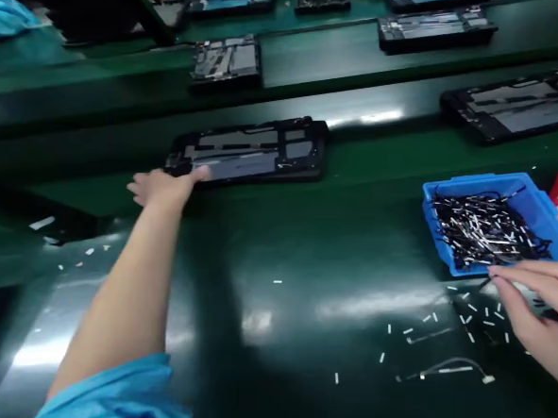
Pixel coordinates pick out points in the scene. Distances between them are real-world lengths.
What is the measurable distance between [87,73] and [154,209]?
0.792 meters

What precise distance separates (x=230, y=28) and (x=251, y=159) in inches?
29.90

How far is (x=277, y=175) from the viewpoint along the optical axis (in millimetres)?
441

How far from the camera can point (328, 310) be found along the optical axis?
0.336 meters

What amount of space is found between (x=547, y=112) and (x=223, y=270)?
56.8 cm

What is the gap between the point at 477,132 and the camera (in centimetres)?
38.1

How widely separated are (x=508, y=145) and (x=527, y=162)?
4.2 centimetres

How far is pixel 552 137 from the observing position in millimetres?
349

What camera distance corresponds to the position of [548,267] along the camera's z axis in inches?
7.07

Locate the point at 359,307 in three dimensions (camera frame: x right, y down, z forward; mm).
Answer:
(90, 144, 325)

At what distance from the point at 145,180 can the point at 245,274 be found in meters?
0.227

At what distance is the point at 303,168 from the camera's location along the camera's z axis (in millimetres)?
432

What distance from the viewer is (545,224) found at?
0.261 m

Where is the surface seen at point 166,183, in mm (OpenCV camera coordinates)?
(-140, -46, 424)

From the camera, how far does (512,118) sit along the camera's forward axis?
36.7cm

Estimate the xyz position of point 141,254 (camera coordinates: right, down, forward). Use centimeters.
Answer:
(-12.9, 5.8, 33.4)

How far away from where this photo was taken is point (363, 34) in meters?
0.652
